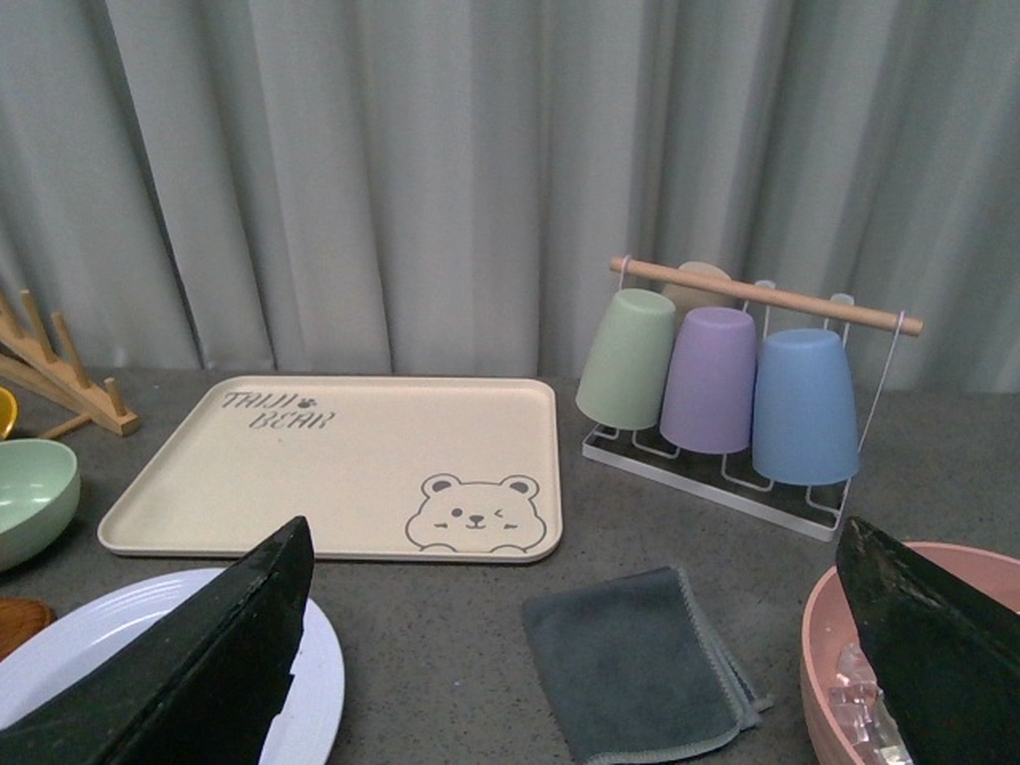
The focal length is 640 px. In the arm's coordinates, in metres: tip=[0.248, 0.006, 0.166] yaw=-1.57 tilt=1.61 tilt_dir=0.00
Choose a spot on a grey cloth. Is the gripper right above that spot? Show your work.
Grey cloth: at (638, 663)
Going straight down, the gripper lands: below the image
Offset right in the image ≈ 0.067 m
Offset up in the image ≈ 0.199 m
Image right, in the arm's axes = (cos(yaw), sin(yaw)) = (cos(-1.57), sin(-1.57)) = (0.001, -1.000)
Image up, in the arm's axes = (-sin(yaw), cos(yaw)) = (1.000, 0.001)
Move = offset right × image right + offset up × image up = 0.067 × (0.001, -1.000) + 0.199 × (1.000, 0.001) = (0.199, -0.067) m
New position = tip + move = (0.248, 0.006) + (0.199, -0.067) = (0.447, -0.061) m
Length of the move = √(0.199² + (-0.067)²) = 0.210 m
Lined up (within 0.02 m)? 0.210 ≥ 0.02, so no
